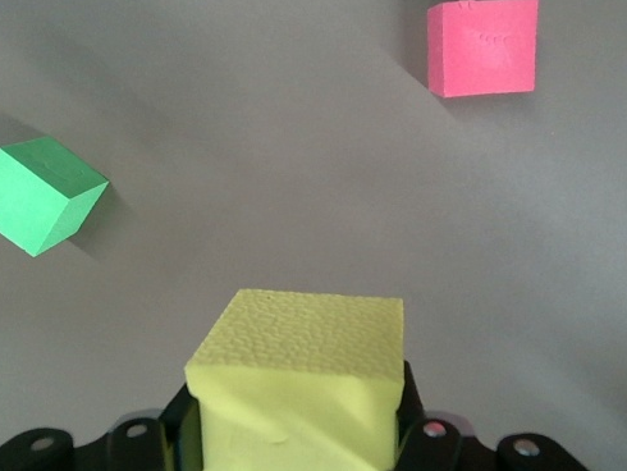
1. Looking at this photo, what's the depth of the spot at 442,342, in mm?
About 465 mm
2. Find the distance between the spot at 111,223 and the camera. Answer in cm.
About 44.2 cm
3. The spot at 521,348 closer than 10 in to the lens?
No
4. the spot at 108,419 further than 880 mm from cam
No
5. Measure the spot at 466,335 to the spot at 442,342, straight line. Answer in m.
About 0.023 m
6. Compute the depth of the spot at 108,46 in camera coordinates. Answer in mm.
About 388 mm
